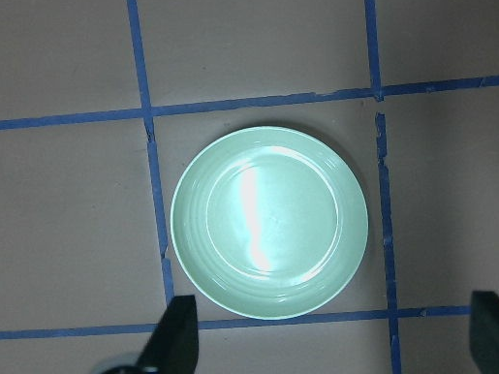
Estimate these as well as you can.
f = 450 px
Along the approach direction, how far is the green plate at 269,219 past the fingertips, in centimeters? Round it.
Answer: Roughly 31 cm ahead of the tips.
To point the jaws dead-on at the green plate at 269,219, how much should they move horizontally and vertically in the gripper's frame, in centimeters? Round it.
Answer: It's 4 cm to the left and 6 cm down.
